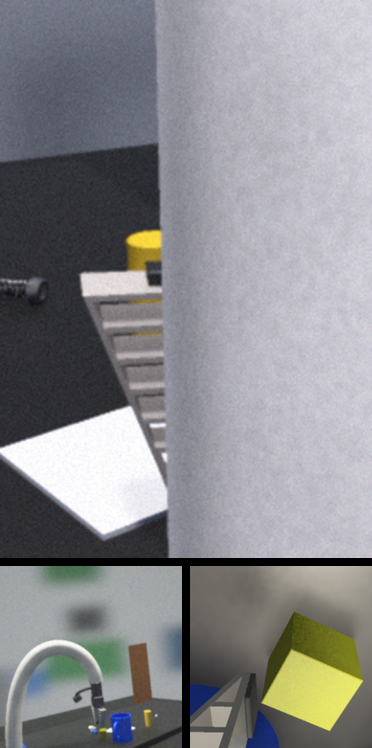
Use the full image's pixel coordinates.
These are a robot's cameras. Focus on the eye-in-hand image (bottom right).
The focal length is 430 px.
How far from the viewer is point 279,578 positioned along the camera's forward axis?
187 mm

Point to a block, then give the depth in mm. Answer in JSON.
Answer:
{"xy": [312, 672], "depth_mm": 167}

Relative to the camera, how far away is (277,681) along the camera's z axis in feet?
0.557

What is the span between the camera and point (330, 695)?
0.564 ft

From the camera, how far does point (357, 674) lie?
17.0 cm

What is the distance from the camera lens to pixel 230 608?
0.195m
